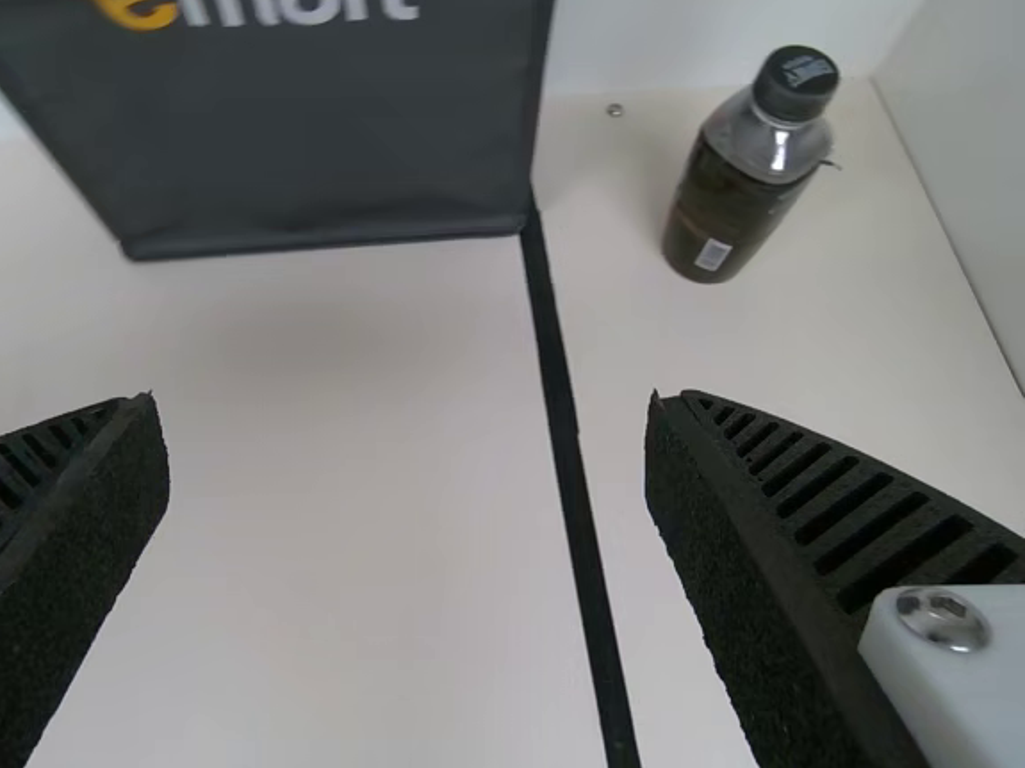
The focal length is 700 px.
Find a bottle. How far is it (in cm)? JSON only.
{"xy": [765, 141], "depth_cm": 38.5}
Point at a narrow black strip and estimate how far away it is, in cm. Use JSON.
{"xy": [623, 759], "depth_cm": 37.3}
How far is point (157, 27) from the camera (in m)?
0.343
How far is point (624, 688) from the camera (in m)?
0.388
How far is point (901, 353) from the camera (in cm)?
47.9
